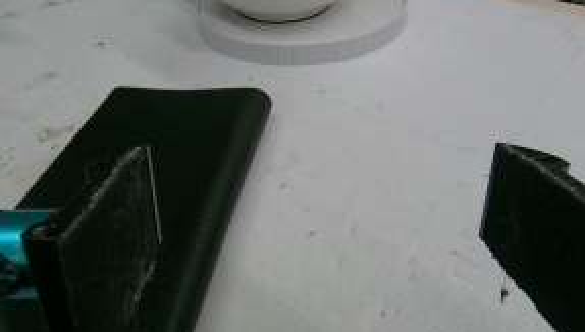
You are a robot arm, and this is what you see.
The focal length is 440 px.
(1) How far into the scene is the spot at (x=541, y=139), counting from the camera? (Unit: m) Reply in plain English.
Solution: The depth of the spot at (x=541, y=139) is 0.235 m.
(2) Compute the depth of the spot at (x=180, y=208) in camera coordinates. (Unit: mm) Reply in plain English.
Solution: The distance from the camera to the spot at (x=180, y=208) is 184 mm.
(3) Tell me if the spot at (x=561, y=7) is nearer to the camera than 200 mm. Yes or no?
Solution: no
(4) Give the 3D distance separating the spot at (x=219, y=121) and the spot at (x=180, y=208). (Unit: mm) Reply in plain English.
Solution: The spot at (x=219, y=121) and the spot at (x=180, y=208) sit about 61 mm from each other.
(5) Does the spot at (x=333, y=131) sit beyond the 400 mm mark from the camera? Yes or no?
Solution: no
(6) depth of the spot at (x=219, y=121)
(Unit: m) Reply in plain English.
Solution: Seen from the camera, the spot at (x=219, y=121) lies at a depth of 0.228 m.
